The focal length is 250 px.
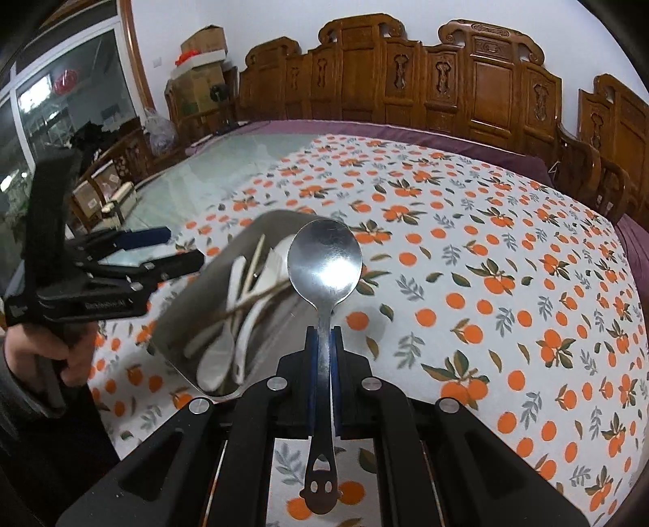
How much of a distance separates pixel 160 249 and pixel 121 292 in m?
0.320

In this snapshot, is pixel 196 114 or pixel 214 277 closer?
pixel 214 277

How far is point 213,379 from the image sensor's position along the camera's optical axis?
18.9 centimetres

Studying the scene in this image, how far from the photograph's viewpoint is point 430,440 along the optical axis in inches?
2.45

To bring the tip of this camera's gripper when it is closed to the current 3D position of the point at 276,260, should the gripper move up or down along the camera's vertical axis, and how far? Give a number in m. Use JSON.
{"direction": "up", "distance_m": 0.051}

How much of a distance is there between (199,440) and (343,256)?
11.5 cm

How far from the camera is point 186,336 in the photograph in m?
0.233

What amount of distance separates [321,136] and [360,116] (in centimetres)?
69.1

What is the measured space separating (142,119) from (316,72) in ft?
4.987

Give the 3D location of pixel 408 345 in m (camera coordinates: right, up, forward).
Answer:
(0.078, -0.065, 0.212)

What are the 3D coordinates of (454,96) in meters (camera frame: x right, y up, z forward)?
(0.610, 0.821, 0.817)

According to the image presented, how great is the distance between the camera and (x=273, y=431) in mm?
63

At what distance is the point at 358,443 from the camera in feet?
0.523

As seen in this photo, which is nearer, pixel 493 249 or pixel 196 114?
pixel 493 249

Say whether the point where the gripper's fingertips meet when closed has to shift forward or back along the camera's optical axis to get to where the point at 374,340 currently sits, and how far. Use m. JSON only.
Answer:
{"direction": "forward", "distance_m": 0.092}

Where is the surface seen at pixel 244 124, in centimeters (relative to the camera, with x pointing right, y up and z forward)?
(-58.4, 110.8, 155.4)

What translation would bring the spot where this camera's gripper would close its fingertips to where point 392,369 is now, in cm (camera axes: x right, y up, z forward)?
(5.9, -4.6, 7.0)

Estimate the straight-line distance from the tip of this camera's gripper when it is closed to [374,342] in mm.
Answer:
105

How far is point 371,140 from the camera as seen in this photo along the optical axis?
591mm

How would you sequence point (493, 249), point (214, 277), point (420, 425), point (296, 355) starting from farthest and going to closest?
point (493, 249) → point (214, 277) → point (296, 355) → point (420, 425)

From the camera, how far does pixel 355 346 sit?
22.0 cm

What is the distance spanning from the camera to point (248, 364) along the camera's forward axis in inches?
8.23

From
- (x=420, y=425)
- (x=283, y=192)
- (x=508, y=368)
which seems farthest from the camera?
(x=283, y=192)

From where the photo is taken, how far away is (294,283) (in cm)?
14.0

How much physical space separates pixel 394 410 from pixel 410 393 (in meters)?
0.139

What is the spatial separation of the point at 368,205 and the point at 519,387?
1.041ft

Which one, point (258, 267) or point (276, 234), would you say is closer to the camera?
point (258, 267)
